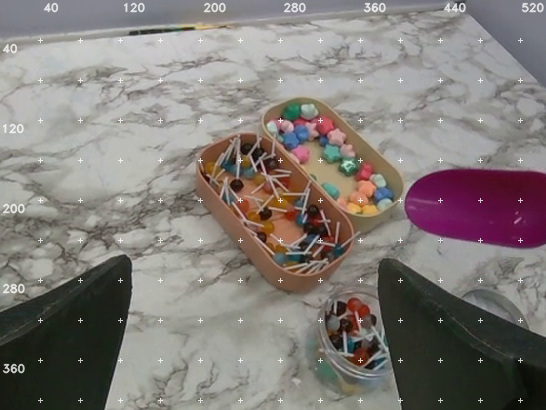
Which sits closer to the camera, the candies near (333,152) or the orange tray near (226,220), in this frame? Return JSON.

{"estimate": "orange tray"}

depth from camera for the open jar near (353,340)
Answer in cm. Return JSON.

{"estimate_cm": 41.1}

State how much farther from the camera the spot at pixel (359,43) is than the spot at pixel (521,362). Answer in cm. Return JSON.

{"estimate_cm": 70.1}

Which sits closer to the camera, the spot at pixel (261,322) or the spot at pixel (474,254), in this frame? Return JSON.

{"estimate": "spot at pixel (261,322)"}

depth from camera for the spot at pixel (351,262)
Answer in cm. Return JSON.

{"estimate_cm": 50.8}

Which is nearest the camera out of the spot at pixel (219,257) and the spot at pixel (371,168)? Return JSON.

{"estimate": "spot at pixel (219,257)"}

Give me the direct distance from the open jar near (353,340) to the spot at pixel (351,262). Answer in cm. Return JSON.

{"estimate_cm": 11.4}

